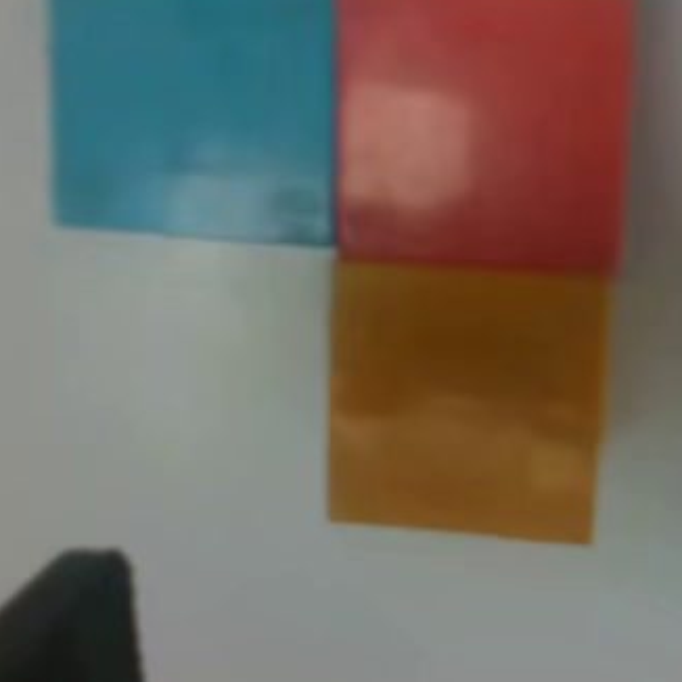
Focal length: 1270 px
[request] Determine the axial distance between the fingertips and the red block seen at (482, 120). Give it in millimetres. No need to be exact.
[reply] 72
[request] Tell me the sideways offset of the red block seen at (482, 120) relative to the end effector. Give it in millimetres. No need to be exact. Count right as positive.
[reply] 6
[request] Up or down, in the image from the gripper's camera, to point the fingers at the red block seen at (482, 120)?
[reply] up
